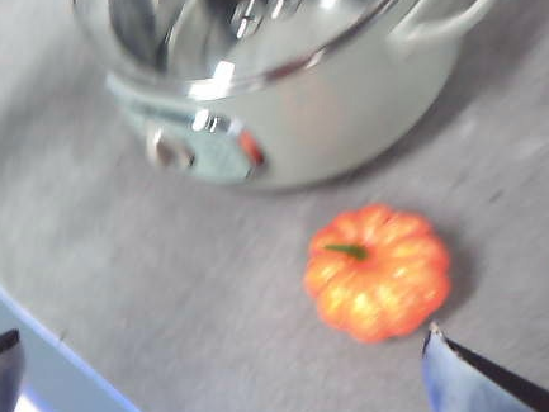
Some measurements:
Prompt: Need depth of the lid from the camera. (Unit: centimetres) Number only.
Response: 47.6

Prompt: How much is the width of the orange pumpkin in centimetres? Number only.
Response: 8.0

